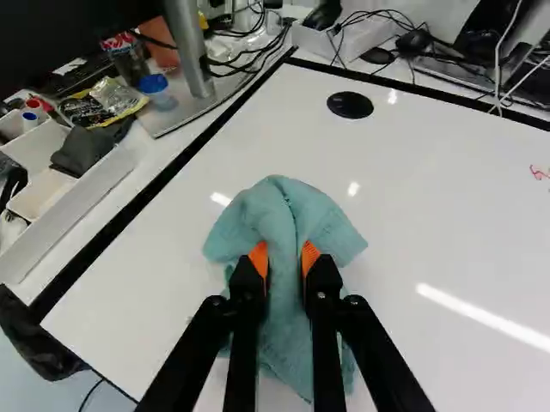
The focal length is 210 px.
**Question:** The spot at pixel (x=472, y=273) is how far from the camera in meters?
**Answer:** 0.226 m

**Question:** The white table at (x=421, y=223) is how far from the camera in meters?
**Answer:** 0.258 m

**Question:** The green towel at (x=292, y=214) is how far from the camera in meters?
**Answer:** 0.164 m

